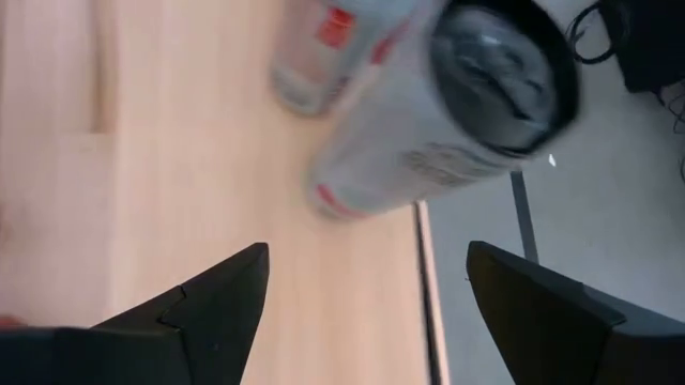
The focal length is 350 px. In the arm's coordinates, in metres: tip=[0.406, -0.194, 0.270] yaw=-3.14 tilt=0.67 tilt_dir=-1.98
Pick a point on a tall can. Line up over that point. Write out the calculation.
Tall can: pixel (469, 103)
Going straight down, the gripper lands at: (298, 268)
Gap right in the picture ≈ 0.015 m
Gap up in the picture ≈ 0.038 m
Picture right, in the arm's axes = (cos(yaw), sin(yaw)) = (cos(-3.14), sin(-3.14)) = (-1.000, -0.002)
Picture up, in the arm's axes = (-sin(yaw), cos(yaw)) = (0.002, -1.000)
Move = gap right · picture right + gap up · picture up = 0.015 · (-1.000, -0.002) + 0.038 · (0.002, -1.000) = (-0.015, -0.038) m
New position = tip + move = (0.406, -0.194) + (-0.015, -0.038) = (0.391, -0.232) m
Distance to move = √((-0.015)² + (-0.038)²) = 0.041 m
Lined up before the move (within 0.02 m)? 0.041 ≥ 0.02, so no
